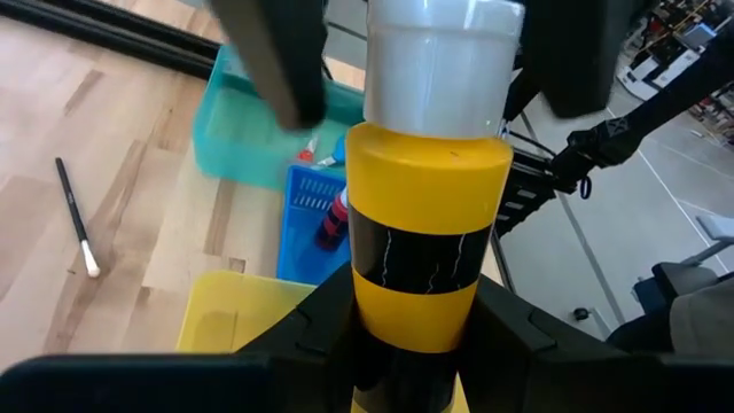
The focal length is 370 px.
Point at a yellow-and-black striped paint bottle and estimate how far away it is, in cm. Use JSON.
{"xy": [429, 162], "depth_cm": 6.1}
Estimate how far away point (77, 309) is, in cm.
30.4
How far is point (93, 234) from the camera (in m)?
0.345
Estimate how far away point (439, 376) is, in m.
0.084
